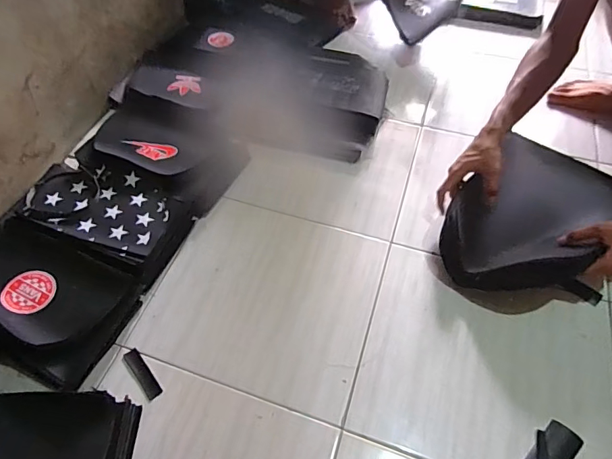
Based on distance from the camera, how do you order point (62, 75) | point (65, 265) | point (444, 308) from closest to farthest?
1. point (65, 265)
2. point (444, 308)
3. point (62, 75)

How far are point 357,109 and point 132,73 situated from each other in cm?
61.6

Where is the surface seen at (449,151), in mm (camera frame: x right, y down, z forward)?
(331, -179, 1116)

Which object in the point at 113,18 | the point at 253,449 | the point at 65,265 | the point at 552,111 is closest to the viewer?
the point at 253,449

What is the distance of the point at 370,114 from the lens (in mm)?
1112

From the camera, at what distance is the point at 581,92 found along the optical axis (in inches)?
50.51

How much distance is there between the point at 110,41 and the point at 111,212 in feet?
1.604

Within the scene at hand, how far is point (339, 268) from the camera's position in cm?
88.2

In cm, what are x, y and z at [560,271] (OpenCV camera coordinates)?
(42.9, 7.6, 81.8)

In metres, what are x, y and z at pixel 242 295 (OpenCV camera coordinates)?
(-0.123, 0.127, 0.826)

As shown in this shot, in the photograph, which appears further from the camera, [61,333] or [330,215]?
[330,215]

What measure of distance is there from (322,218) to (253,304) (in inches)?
9.90

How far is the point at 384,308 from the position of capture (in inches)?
32.94

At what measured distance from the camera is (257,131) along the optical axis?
3.522ft

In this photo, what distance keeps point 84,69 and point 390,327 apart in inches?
35.42

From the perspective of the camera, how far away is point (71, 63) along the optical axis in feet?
3.205

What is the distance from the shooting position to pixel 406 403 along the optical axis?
2.382 ft

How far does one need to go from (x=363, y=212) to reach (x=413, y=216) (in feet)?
0.346

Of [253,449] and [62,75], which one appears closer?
[253,449]

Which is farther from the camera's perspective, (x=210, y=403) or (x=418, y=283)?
(x=418, y=283)

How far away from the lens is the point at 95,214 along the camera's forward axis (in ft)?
2.822

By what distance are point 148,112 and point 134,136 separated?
7.8 centimetres

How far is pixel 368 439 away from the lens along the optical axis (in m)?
0.680
